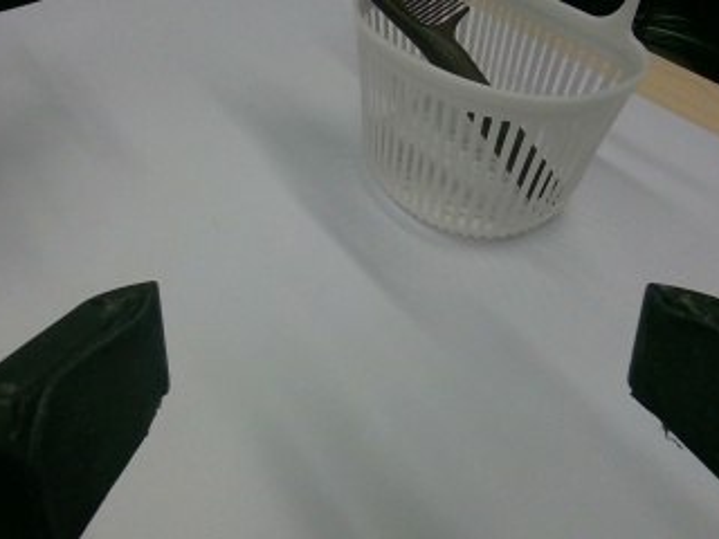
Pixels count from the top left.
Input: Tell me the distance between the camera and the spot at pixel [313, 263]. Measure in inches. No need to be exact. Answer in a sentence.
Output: The distance between the camera and the spot at pixel [313, 263] comes out to 10 inches.
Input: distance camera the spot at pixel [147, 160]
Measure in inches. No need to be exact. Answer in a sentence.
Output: The camera is separated from the spot at pixel [147, 160] by 12 inches.
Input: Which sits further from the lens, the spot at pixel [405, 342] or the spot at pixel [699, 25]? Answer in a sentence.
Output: Seen from the camera, of the spot at pixel [699, 25] and the spot at pixel [405, 342] the further one is the spot at pixel [699, 25].
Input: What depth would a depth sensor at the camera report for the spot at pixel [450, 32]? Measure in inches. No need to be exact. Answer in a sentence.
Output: By my estimate, the spot at pixel [450, 32] is 10 inches from the camera.
